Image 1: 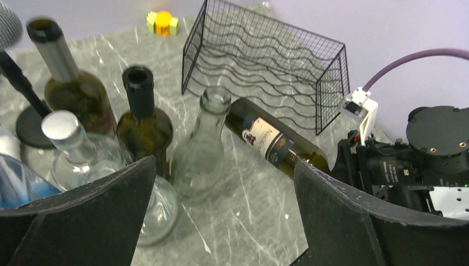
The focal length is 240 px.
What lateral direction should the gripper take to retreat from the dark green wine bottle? Right.
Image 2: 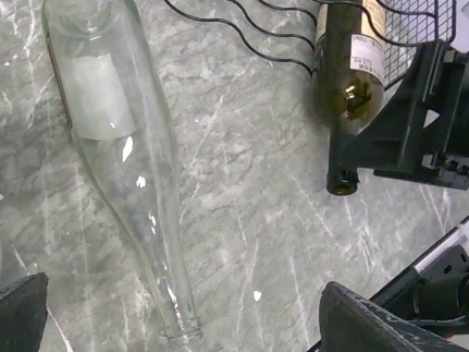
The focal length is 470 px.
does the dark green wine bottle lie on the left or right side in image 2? Right.
